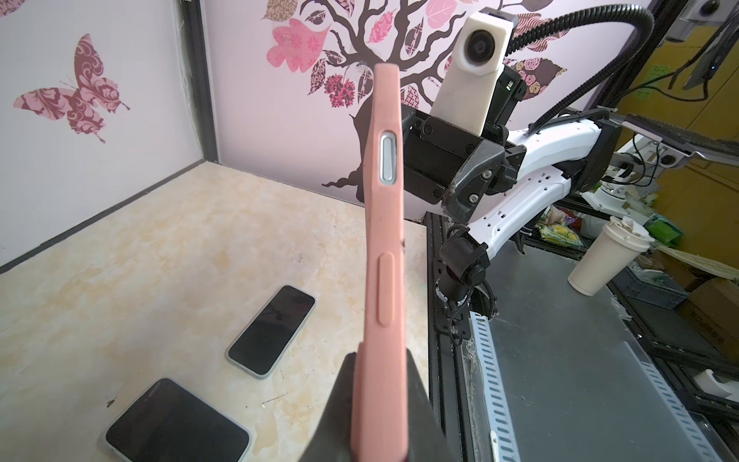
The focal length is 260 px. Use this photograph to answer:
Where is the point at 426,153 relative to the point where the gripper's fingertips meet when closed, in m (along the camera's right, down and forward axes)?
(0.050, -0.109, 0.147)

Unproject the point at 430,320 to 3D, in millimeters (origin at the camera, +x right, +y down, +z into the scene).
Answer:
(115, 190, 520)

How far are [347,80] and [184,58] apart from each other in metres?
0.450

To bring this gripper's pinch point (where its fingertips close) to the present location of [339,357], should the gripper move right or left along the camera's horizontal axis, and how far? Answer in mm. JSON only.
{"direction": "left", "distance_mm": 55}

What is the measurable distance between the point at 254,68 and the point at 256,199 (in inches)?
13.33

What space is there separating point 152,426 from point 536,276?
814 millimetres

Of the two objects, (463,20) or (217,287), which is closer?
(217,287)

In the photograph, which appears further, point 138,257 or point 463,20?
point 463,20

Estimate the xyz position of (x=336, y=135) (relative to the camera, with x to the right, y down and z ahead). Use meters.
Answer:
(-0.109, -0.234, 0.766)

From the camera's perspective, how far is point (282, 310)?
45.6 centimetres

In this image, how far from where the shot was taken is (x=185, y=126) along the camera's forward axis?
0.758 meters

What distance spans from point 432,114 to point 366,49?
50.8cm

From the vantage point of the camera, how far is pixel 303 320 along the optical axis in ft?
1.477

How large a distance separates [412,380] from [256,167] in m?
0.909

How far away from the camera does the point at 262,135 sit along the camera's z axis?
80.6cm

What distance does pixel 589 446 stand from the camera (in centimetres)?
39.8

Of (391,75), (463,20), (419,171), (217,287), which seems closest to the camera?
(391,75)

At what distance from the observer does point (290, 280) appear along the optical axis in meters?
0.521

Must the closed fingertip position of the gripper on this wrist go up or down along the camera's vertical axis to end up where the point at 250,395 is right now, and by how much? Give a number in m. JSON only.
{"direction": "down", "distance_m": 0.176}

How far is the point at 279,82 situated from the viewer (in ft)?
2.362

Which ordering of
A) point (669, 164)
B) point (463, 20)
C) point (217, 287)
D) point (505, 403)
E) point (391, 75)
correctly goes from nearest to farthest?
1. point (391, 75)
2. point (505, 403)
3. point (217, 287)
4. point (463, 20)
5. point (669, 164)

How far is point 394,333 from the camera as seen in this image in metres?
0.063

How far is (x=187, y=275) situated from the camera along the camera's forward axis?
478 millimetres

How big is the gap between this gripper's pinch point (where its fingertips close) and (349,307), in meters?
0.425

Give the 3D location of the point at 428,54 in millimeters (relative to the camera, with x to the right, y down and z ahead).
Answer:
(135, -377, 630)

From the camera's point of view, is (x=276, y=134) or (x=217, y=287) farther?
(x=276, y=134)

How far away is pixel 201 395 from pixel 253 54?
2.401 feet
